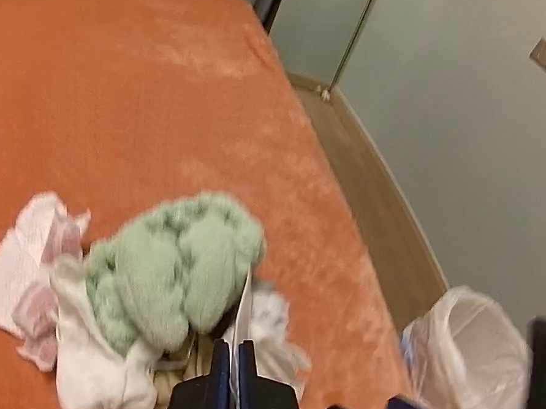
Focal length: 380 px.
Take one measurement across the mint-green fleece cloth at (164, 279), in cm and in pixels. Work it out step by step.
Physical size ≈ 15.3 cm
Endpoints: (95, 318), (261, 225)
Size in the image = √((261 - 95)² + (318 - 225)²) = 190 px
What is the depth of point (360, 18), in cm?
176.1
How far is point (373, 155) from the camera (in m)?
1.673
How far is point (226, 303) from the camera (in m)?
0.261
